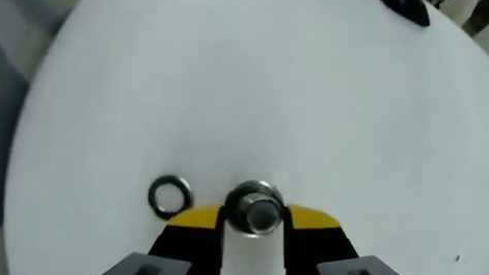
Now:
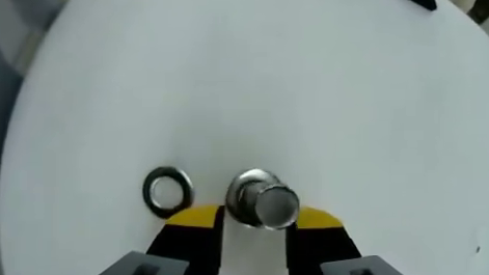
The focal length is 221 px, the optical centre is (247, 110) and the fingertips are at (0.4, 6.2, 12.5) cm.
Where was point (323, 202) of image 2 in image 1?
[320, 204]
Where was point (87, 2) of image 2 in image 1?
[93, 11]
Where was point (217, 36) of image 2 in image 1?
[218, 53]
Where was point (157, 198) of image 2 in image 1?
[161, 203]
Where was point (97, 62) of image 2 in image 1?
[104, 74]
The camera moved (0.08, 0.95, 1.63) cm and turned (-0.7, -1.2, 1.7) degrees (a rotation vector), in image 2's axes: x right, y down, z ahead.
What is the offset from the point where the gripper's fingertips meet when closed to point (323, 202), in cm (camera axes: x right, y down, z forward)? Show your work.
In image 1: (320, 204)
Lens distortion: too large to triangulate
Depth by eye ≈ 13.4 cm
Right of the camera ≈ 5.2 cm
Down from the camera ≈ 6.3 cm
From the fingertips = (right, down, depth) - fingertips = (5.2, 6.3, 13.4) - (0.4, 6.2, 12.5) = (4.8, 0.1, 0.9) cm
Between the fingers? maybe
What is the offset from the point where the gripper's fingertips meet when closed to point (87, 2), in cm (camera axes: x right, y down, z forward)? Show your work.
In image 1: (93, 11)
Lens distortion: too large to triangulate
Depth by eye ≈ 17.9 cm
Right of the camera ≈ -18.1 cm
Down from the camera ≈ -12.2 cm
From the fingertips = (right, down, depth) - fingertips = (-18.1, -12.2, 17.9) - (0.4, 6.2, 12.5) = (-18.5, -18.4, 5.4) cm
Between the fingers? no
